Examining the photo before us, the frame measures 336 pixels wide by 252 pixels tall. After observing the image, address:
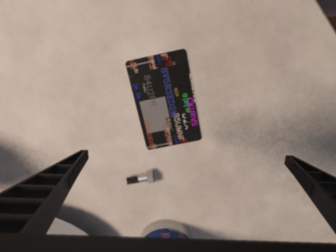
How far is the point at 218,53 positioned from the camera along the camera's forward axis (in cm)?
24.6

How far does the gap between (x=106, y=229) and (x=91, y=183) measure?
5.8 centimetres

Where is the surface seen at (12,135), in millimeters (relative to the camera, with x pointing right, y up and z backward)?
(-149, -10, -270)

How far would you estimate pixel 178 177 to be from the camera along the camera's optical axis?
0.285m

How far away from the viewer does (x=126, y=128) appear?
0.879ft

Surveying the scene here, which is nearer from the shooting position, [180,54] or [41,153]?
[180,54]

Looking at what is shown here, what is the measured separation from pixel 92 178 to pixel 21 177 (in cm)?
7.2

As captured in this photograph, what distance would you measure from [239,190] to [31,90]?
222mm

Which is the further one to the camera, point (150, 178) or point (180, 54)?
point (150, 178)

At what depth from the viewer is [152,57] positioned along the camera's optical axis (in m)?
0.246

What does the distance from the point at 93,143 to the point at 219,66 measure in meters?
0.138

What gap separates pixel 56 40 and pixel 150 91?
9.0cm

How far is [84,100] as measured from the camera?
10.20 inches

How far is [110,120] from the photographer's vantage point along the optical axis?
10.44 inches

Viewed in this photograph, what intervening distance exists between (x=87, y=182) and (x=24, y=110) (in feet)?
0.299

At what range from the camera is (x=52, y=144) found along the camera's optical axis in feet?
0.895

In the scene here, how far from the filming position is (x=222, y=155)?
0.277 metres

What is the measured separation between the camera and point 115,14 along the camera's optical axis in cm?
23.6

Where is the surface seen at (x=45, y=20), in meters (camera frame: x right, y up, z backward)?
(-0.102, 0.088, -0.237)

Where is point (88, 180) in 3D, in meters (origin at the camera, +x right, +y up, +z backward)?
(-0.080, -0.055, -0.286)
